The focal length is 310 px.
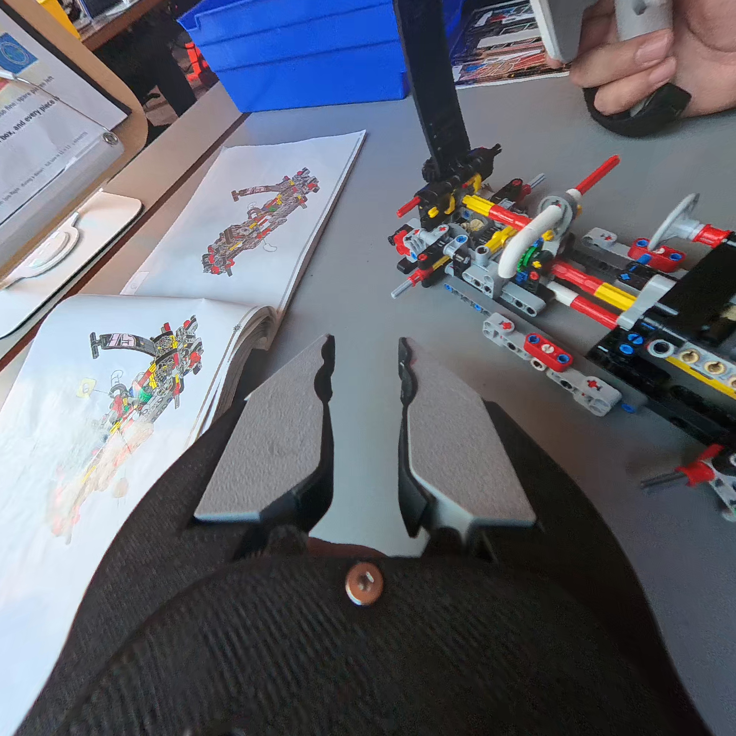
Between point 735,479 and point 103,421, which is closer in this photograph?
point 735,479

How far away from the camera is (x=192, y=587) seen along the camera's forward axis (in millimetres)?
50

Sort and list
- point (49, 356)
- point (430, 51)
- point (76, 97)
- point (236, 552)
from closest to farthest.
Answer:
point (236, 552) < point (430, 51) < point (49, 356) < point (76, 97)

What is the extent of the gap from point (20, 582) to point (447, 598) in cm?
26.4

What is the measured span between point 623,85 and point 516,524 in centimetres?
29.1

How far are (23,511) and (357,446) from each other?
222mm

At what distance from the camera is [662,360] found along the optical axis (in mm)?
154

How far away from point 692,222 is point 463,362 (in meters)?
0.109

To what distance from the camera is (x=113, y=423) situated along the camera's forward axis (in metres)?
0.206

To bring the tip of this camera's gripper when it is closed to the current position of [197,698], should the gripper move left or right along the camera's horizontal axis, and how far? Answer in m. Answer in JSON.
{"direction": "left", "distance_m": 0.021}

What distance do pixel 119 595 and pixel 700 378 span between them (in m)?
0.211

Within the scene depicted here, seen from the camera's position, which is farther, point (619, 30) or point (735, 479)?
point (619, 30)

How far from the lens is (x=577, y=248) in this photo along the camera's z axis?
183mm

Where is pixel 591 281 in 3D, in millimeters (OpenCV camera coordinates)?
(110, -42, 152)

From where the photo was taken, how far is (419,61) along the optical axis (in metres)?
0.145

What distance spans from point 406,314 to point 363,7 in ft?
1.009

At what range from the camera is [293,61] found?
0.356 meters

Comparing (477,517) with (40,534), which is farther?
(40,534)

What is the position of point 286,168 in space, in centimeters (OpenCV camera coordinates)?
(-8.9, -21.8, 33.7)

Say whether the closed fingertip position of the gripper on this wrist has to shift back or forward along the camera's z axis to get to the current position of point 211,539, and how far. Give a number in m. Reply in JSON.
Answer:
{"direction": "back", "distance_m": 0.093}

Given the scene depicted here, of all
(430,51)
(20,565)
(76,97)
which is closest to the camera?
(430,51)

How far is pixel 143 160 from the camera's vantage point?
1.541 ft

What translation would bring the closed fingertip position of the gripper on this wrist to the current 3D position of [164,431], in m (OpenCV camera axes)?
(-0.124, 0.054, 0.036)

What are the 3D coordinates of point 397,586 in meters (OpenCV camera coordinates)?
(0.005, 0.035, 0.049)

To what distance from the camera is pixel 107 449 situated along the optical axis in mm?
199

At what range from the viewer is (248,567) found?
52 mm

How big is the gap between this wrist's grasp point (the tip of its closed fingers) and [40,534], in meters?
0.233
